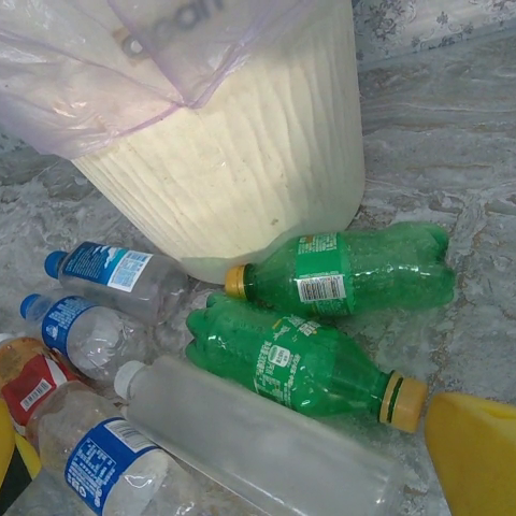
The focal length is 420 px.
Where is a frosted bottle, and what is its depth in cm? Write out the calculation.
Location: (274, 456)
Opposite edges: (234, 491), (274, 403)
Size in the image = √((274 - 234)² + (491 - 403)²) = 97 px
Actual size ≈ 5.4 cm
Depth = focal length · actual size / size in the image = 420 · 5.4 / 97 = 23.4 cm
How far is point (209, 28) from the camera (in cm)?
18.2
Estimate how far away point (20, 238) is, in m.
0.565
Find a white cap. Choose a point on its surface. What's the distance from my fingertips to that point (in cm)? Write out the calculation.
Where the fingertips would meet: at (220, 417), depth ≈ 9.3 cm
White cap: at (129, 370), depth ≈ 32.1 cm
Ahead = object depth - fingertip depth = 32.1 - 9.3 = 22.8 cm
Right of the fingertips ≈ -6.7 cm
Down from the fingertips ≈ 5.0 cm
Distance = √(ahead² + right² + down²) = √(22.8² + (-6.7)² + 5.0²) = 24.3 cm
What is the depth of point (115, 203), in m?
0.311
